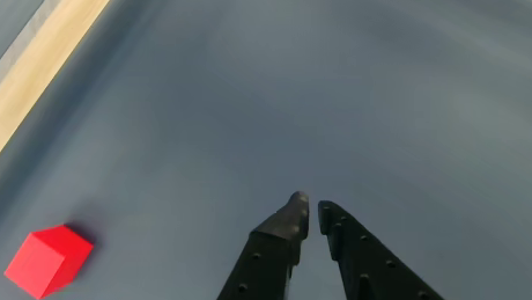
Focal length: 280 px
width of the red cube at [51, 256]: 4.1 centimeters
